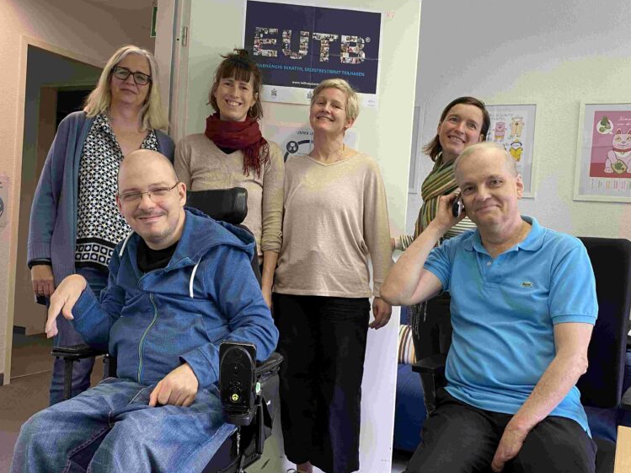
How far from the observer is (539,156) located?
4167 mm

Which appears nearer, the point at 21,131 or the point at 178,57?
the point at 178,57

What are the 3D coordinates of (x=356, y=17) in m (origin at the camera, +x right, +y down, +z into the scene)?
(0.19, -1.01, 2.58)

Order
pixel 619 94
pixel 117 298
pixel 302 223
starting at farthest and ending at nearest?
pixel 619 94
pixel 302 223
pixel 117 298

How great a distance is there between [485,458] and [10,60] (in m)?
4.39

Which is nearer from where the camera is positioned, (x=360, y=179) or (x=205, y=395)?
(x=205, y=395)

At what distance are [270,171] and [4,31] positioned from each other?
10.3 feet

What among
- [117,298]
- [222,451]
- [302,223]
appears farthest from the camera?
[302,223]

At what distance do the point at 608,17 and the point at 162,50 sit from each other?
10.4ft

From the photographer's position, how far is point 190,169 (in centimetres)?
230

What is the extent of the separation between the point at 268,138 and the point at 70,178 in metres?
0.90

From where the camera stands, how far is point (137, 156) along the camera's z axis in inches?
63.7

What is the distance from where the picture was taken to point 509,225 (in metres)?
1.58

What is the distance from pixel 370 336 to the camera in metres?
2.55

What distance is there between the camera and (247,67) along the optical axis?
2280 millimetres

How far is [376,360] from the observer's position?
2.56 m

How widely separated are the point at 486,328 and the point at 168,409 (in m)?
0.86

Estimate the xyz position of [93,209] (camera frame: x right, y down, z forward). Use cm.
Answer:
(-82, -10, 208)

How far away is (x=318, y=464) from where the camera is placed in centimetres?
231

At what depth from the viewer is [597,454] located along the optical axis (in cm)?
147

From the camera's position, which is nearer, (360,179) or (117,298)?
(117,298)

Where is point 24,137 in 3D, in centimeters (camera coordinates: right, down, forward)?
(-293, -99, 566)

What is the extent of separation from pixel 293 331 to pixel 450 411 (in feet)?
2.98
